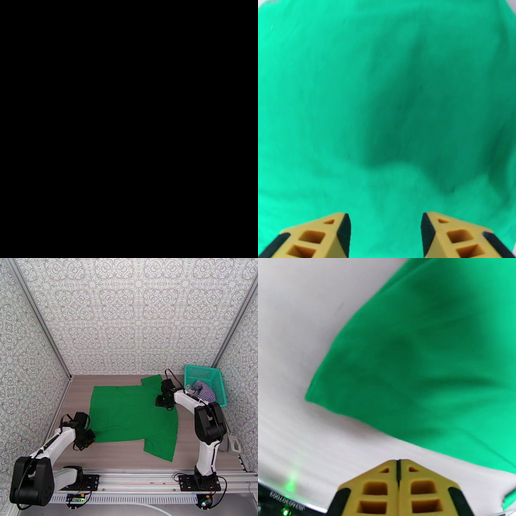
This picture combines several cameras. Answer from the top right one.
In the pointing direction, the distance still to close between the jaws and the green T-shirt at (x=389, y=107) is 61 mm.
